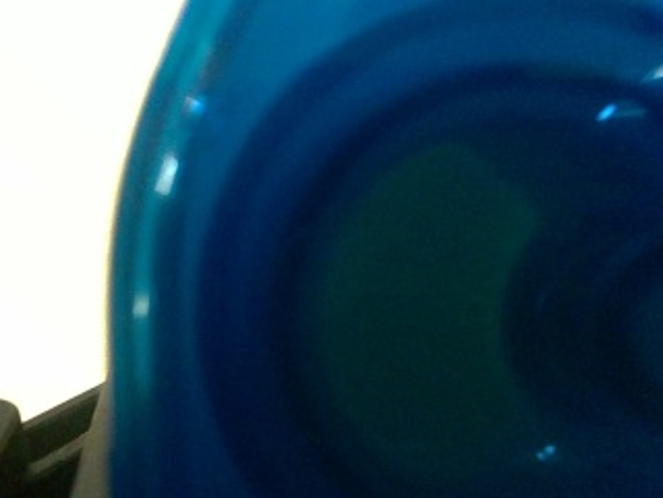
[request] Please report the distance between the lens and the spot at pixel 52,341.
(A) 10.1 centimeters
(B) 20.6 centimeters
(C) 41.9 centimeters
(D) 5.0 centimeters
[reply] (B) 20.6 centimeters
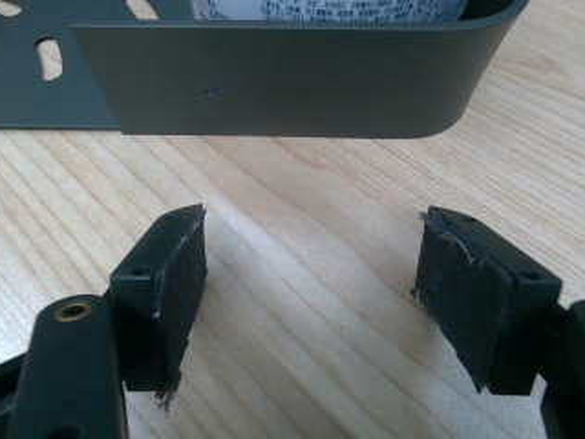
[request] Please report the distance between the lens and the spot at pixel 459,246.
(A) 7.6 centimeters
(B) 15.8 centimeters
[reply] (A) 7.6 centimeters
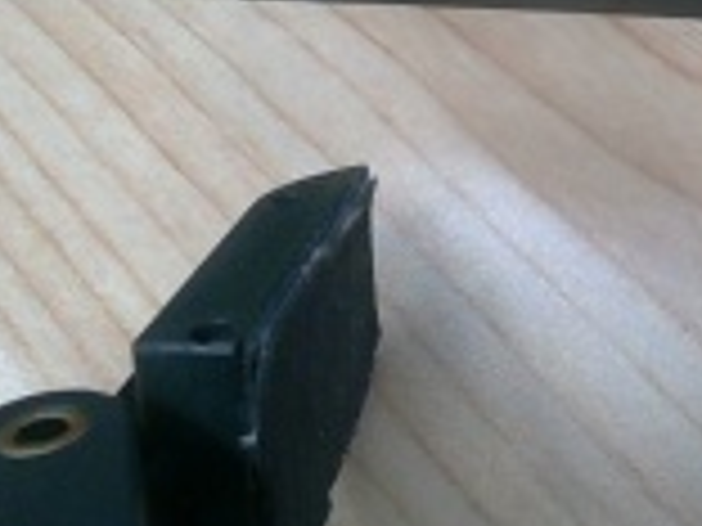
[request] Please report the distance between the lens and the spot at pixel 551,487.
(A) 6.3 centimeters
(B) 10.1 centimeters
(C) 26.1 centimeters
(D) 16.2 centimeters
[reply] (B) 10.1 centimeters
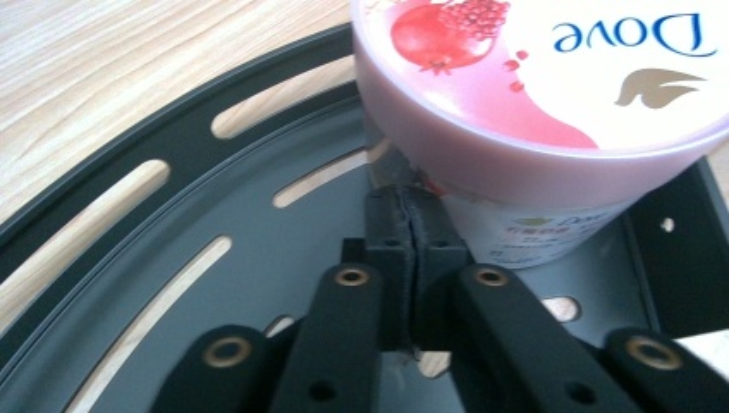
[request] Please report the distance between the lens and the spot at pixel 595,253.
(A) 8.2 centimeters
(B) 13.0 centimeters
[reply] (B) 13.0 centimeters
